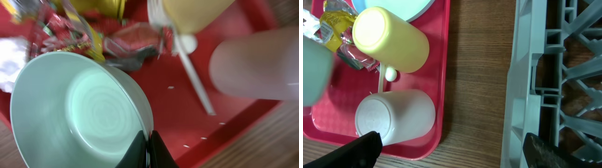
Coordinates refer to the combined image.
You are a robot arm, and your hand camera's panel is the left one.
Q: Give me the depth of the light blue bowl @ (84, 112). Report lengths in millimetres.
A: 139 mm
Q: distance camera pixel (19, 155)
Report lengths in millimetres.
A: 167 mm
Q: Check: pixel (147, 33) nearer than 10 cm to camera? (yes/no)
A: No
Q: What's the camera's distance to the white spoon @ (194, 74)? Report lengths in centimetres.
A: 17.9 cm
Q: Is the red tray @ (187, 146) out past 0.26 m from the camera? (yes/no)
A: No
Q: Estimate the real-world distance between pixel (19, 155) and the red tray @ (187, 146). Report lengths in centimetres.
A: 19.3 cm
